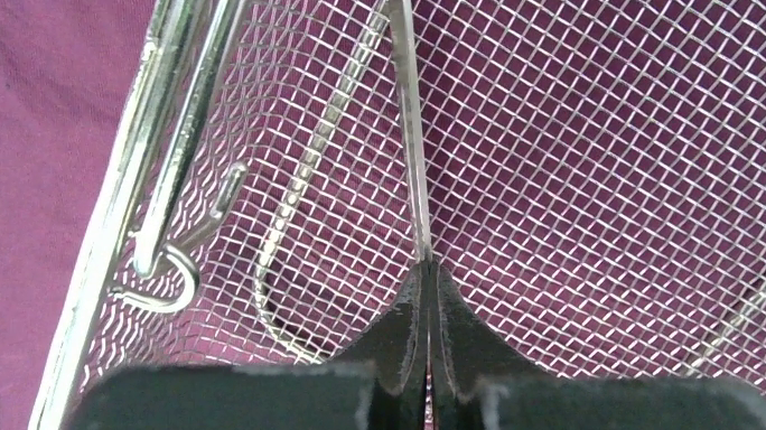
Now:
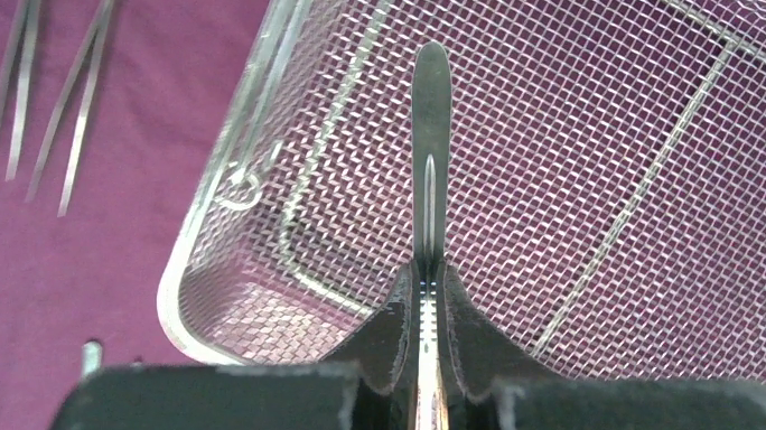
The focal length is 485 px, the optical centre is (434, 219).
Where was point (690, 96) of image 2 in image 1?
out of view
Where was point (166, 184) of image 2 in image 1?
[69, 182]
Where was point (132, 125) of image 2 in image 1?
[3, 85]
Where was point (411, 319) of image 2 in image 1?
on the gripper
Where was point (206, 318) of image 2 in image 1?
out of view
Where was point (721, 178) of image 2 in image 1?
out of view
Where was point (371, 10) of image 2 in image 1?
out of view
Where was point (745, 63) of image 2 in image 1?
out of view
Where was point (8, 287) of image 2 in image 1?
out of view
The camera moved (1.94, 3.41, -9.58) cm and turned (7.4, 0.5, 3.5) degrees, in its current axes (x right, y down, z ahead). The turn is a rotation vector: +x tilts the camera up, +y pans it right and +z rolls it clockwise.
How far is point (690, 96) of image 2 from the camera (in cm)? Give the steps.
In image 1: out of view, so can't triangulate
Estimated depth ≈ 23.7 cm
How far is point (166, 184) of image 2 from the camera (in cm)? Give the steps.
In image 1: (69, 182)
Lens distortion: small
With the camera's turn undone = (69, 182) rotated by (-7.4, -0.5, -3.5) degrees = (62, 267)
Parallax in x = 62 - 166 = -104 px
Pixels from centre = 62 - 434 = -372 px
Depth = (focal length × move right - pixels from centre × move ahead) / parallax = (485 × 1.94 - (-372) × (-9.58)) / (-104) = (940.9 - 3563.76) / (-104) = -2622.86 / (-104) = 25.2 cm
